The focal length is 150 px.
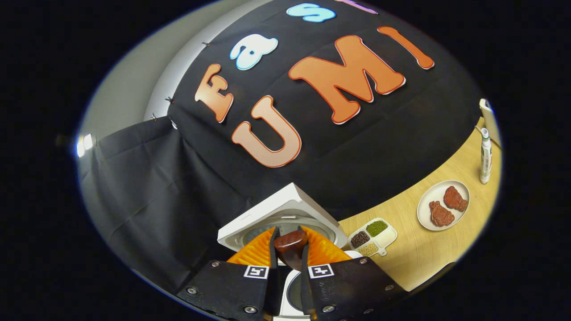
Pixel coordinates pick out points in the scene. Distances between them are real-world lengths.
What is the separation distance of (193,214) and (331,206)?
2.340 ft

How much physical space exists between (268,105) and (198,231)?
2.394ft

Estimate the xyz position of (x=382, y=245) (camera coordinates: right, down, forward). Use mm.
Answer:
(287, 276, 282)

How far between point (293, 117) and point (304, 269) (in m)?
0.536

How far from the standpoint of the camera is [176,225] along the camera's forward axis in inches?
18.14

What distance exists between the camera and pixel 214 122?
699 mm

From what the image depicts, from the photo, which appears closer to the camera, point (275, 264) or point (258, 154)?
point (275, 264)

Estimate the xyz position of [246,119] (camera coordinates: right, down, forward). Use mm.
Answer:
(-183, -229, 611)

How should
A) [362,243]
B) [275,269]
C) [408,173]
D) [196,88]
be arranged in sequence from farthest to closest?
[196,88]
[408,173]
[362,243]
[275,269]

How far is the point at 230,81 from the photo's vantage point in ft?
1.766

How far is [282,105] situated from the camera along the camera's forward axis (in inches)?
20.32

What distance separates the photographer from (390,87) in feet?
1.107

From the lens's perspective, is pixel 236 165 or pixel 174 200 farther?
pixel 236 165

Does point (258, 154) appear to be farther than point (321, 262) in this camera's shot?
Yes

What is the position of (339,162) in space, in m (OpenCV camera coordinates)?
(0.216, -0.002, 0.557)

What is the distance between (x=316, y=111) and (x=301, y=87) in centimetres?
11.8

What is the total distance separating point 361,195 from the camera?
0.589 meters

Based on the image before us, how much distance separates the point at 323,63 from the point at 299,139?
0.361 metres

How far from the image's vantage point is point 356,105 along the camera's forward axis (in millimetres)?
420

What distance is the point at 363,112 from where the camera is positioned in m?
0.424

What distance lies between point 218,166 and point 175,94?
74.5cm

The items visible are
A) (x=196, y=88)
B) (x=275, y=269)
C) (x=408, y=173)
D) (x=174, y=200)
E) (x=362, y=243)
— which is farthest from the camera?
(x=196, y=88)

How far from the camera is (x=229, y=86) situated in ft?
1.816
